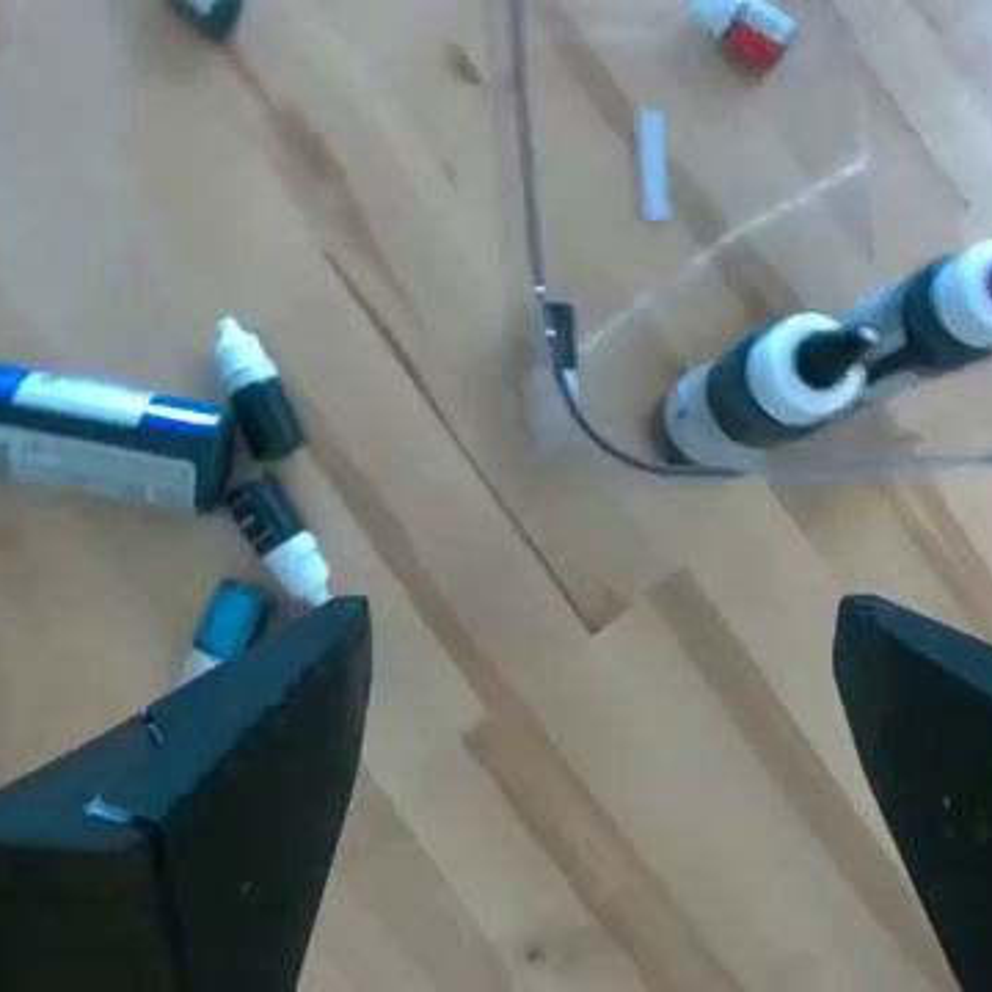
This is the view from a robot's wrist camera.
<question>Sideways move to line up with the blue bottle at pixel <39, 428>, please. A rough figure will do. Reply in plain English.</question>
<answer>My estimate is 16 cm to the left.</answer>
<question>How far is it, along the gripper's heading, from the fingertips to the blue bottle at pixel <39, 428>? A rough figure will do. Reply in plain English.</question>
<answer>Roughly 15 cm ahead of the tips.</answer>
